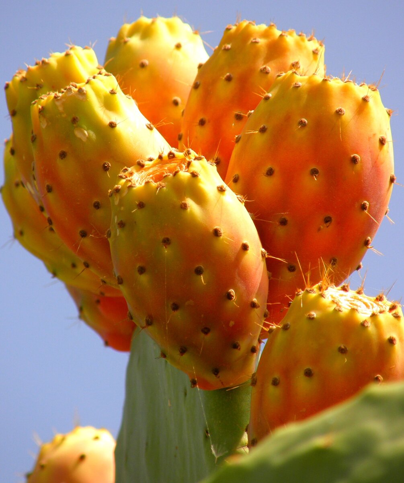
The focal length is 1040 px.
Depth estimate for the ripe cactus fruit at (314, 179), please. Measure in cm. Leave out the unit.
31.0

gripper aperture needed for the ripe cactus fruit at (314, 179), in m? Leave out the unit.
0.050

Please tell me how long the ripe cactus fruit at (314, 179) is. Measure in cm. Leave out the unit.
7.6

